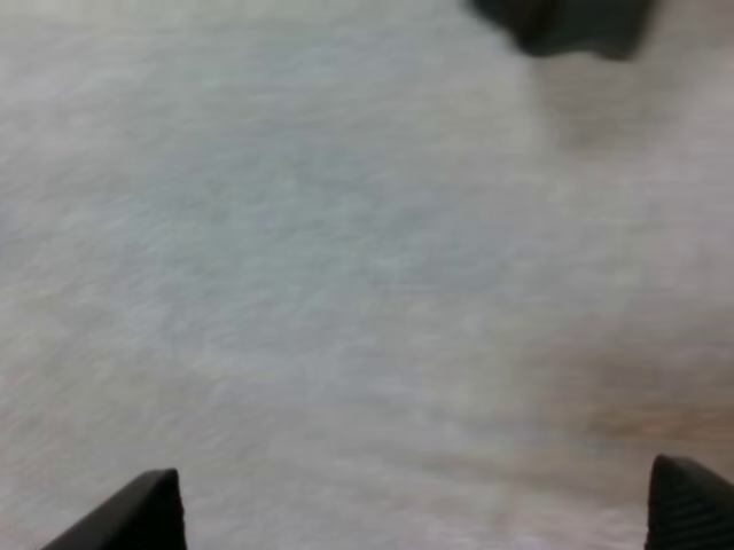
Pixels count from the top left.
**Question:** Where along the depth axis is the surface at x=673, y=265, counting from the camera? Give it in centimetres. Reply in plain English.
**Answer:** Looking through the camera, the surface at x=673, y=265 is about 28.8 centimetres away.

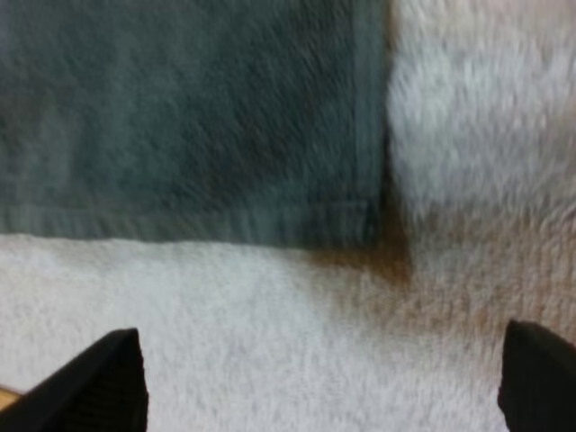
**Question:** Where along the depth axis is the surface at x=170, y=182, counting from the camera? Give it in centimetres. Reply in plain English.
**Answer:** Looking through the camera, the surface at x=170, y=182 is about 19.0 centimetres away.

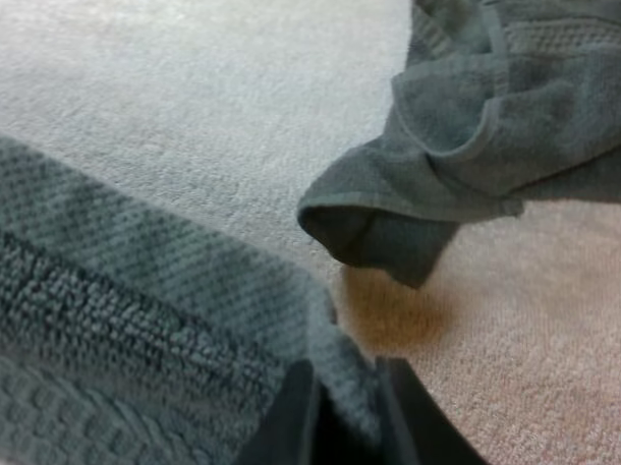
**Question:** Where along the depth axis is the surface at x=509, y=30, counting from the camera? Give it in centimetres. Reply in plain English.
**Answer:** Looking through the camera, the surface at x=509, y=30 is about 37.1 centimetres away.

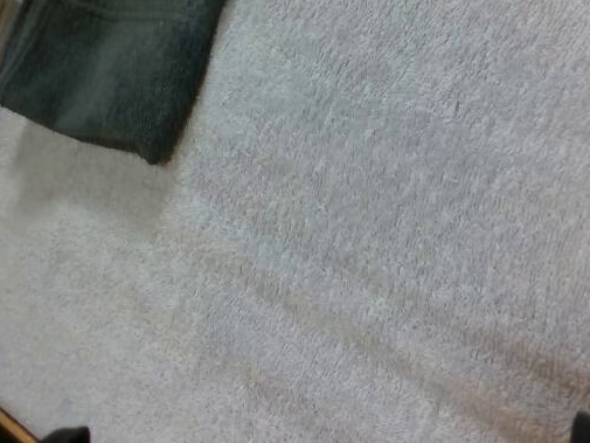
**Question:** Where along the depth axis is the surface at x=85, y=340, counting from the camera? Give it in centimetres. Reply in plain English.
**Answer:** Looking through the camera, the surface at x=85, y=340 is about 44.2 centimetres away.

